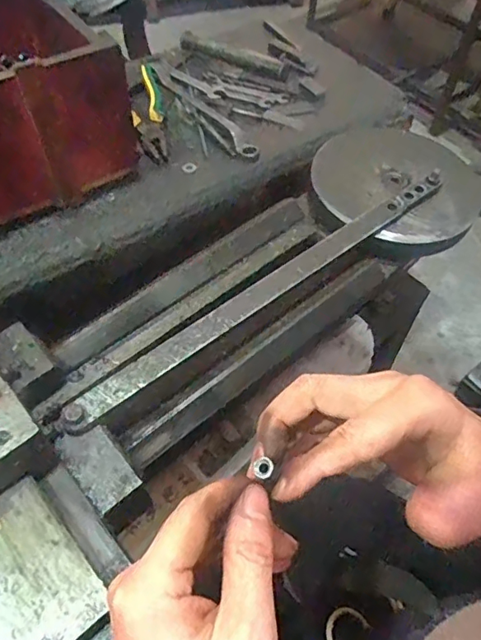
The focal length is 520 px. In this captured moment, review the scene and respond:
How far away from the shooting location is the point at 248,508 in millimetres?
219

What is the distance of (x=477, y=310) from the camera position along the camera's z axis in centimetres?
154.8

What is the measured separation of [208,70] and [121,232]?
0.31 metres

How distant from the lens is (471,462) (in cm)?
22.5

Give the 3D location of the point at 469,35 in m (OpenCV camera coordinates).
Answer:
(1.009, -1.252, 2.269)

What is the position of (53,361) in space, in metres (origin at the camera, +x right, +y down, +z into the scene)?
(-0.162, 0.036, 0.446)

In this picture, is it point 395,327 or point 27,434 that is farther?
point 395,327

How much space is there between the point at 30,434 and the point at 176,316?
0.583 feet

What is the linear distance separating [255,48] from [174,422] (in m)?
0.60

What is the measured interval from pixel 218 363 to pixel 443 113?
1791mm

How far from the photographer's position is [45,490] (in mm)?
370

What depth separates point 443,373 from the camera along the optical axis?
4.667 feet

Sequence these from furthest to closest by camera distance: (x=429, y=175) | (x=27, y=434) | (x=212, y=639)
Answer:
(x=429, y=175) → (x=27, y=434) → (x=212, y=639)

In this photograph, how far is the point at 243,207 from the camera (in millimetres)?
636

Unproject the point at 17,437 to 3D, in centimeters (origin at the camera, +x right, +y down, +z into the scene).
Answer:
(-16.7, 8.8, 38.6)

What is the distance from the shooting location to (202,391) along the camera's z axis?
1.461ft

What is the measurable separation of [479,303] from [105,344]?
4.539 ft

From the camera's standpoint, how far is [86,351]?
1.510ft

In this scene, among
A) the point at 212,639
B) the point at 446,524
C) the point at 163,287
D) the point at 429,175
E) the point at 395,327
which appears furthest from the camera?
the point at 395,327

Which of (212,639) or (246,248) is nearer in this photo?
(212,639)

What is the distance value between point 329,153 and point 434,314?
108.9 cm

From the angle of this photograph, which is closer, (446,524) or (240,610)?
(240,610)

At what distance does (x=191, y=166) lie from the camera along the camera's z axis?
640 millimetres
